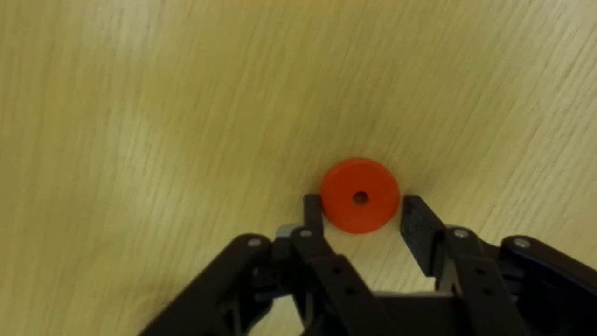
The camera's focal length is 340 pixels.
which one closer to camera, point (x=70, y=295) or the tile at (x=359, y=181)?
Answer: the tile at (x=359, y=181)
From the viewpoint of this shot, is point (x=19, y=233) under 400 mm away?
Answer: yes
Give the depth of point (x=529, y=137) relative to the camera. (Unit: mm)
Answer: ~161 mm
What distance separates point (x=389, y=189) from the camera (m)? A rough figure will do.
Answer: ~0.16 m
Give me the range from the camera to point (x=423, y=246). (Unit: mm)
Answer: ~140 mm
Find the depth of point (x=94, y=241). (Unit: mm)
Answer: ~180 mm
